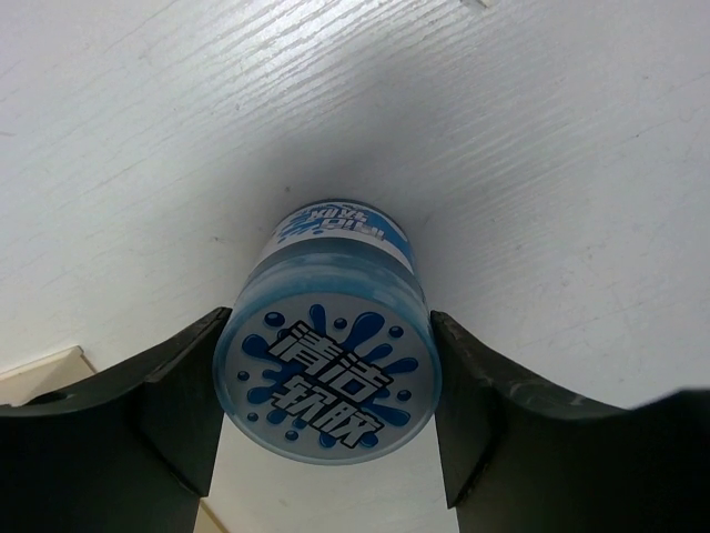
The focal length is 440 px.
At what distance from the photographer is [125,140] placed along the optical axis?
0.16m

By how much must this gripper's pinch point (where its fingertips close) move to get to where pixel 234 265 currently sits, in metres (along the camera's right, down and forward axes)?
(-0.041, -0.019, 0.033)

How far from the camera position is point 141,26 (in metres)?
0.14

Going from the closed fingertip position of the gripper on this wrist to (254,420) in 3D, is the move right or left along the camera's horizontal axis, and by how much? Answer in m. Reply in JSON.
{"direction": "left", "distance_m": 0.021}

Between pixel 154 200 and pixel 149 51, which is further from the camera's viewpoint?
pixel 154 200

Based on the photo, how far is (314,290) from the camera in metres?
0.11

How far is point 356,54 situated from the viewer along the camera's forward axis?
14.5 cm

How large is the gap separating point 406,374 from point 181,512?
6.3 cm

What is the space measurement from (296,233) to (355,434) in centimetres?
6.3

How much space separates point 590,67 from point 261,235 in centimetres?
13.2

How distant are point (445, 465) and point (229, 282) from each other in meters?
0.11

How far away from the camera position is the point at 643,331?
0.19 meters

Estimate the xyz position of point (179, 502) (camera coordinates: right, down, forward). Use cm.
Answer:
(-3.8, 5.2, 9.7)

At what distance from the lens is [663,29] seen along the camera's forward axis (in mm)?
138

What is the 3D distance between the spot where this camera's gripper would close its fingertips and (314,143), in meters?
0.06

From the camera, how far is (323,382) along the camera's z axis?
117 mm

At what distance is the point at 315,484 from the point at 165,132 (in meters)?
0.19

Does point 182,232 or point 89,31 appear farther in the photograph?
point 182,232

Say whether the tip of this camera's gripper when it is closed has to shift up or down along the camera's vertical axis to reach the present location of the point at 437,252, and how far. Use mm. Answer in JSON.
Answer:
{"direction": "up", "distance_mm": 24}

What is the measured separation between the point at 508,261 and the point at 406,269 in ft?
0.20

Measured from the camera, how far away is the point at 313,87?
0.15 m

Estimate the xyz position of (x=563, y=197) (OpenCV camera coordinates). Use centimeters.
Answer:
(8.2, -2.8, 16.4)

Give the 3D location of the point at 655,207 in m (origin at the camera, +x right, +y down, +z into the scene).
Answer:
(0.117, -0.024, 0.164)

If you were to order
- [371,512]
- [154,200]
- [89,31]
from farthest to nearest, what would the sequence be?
[371,512]
[154,200]
[89,31]

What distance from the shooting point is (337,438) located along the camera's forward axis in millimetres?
125

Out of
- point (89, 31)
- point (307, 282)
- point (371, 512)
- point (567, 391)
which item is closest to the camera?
point (567, 391)

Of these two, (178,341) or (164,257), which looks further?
(164,257)
